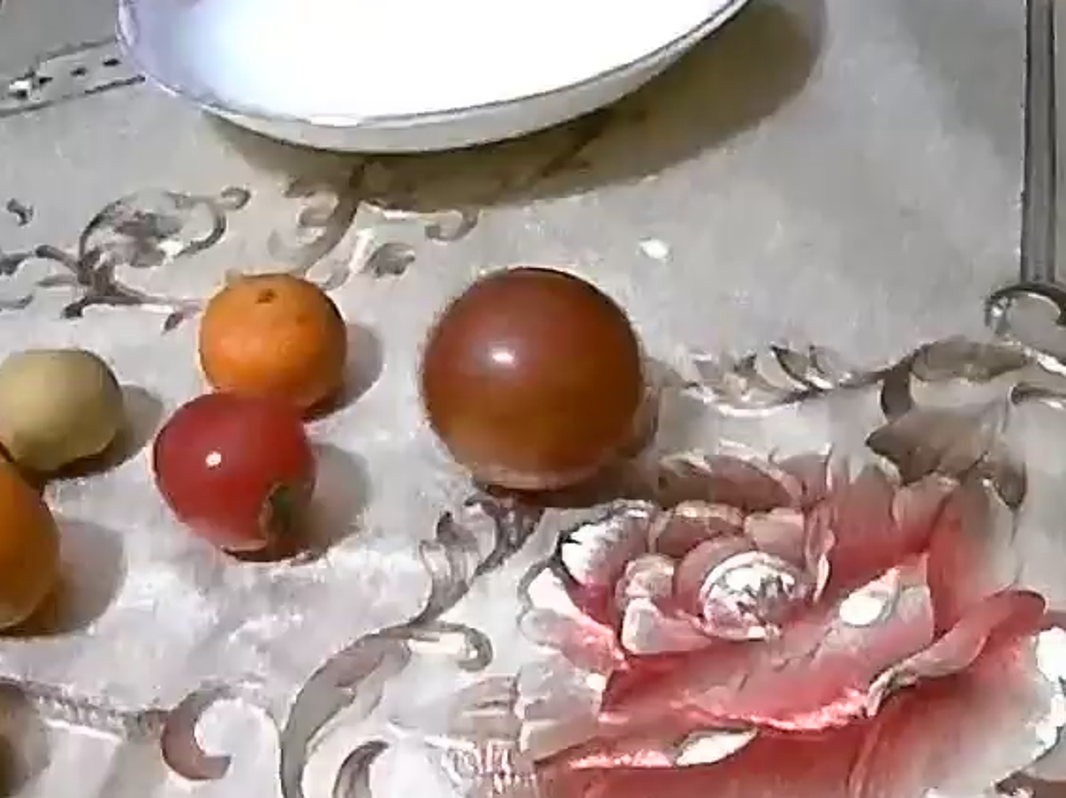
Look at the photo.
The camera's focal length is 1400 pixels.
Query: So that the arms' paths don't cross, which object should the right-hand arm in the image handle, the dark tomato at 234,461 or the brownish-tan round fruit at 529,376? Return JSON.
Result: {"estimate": "the brownish-tan round fruit"}
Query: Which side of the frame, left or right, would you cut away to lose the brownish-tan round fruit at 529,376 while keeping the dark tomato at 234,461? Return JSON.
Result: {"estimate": "right"}
